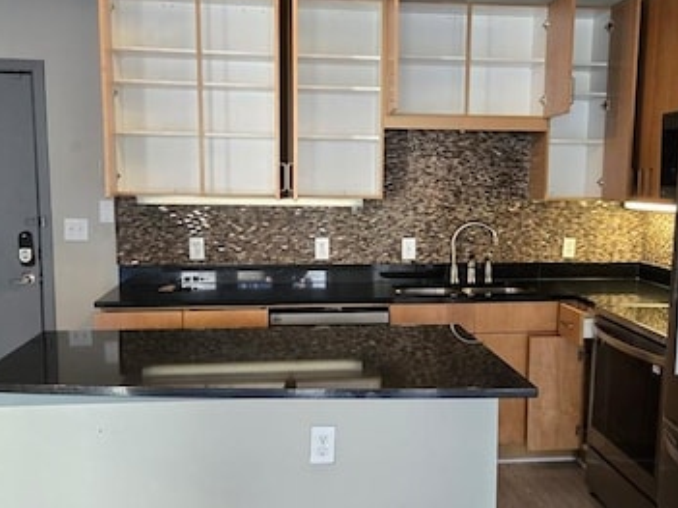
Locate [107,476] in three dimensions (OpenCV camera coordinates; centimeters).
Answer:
(-68, 66, 229)

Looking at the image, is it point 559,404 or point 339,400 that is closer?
point 339,400

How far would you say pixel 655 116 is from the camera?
373cm

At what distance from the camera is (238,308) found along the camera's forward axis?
378cm

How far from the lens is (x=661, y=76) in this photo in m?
3.69

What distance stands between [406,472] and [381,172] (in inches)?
83.0

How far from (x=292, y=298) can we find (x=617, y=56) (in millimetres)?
2135

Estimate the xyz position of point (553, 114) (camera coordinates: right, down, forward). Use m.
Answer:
(1.12, -0.72, 3.97)

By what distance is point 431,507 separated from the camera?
236 cm

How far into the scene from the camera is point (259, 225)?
4.40 meters

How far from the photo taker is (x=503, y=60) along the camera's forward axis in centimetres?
417

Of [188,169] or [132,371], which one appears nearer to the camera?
[132,371]

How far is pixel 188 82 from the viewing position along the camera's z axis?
4.13m

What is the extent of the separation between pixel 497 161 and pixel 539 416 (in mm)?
1487

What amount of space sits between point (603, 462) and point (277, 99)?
2363mm

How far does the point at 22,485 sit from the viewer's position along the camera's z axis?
7.50ft

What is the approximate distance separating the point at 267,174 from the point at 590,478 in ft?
7.51

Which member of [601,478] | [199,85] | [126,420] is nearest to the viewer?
[126,420]

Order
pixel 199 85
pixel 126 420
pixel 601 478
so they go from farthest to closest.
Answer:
pixel 199 85 > pixel 601 478 > pixel 126 420

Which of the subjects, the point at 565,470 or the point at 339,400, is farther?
the point at 565,470

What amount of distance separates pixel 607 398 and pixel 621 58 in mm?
1805

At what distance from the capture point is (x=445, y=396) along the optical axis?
2224mm

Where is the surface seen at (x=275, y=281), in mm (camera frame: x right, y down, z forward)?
(-358, 157, 4407)
